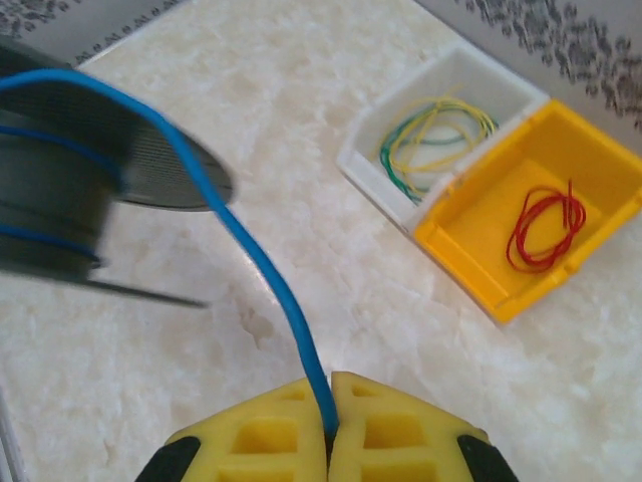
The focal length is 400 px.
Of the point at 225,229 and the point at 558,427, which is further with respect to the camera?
the point at 225,229

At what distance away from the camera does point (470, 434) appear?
0.064 meters

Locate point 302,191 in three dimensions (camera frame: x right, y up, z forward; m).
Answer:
(-0.022, 0.064, 0.470)

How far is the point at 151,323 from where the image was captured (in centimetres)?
43.7

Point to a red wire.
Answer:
(547, 231)

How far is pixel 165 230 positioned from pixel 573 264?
428 mm

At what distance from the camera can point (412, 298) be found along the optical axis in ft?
1.325

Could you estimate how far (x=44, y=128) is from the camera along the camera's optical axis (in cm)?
16.7

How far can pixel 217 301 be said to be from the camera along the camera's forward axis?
17.14 inches

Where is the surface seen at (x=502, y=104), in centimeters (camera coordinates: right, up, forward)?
(19.1, 14.8, 41.3)

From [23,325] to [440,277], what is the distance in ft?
1.581

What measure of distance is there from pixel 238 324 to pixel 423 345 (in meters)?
0.193

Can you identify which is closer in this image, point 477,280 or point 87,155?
point 87,155

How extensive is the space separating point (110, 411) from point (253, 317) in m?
0.176

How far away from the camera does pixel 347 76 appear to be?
0.523 m

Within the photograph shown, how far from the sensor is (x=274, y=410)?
7.2 cm

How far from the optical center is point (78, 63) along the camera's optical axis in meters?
0.683

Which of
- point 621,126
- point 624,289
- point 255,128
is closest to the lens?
point 624,289
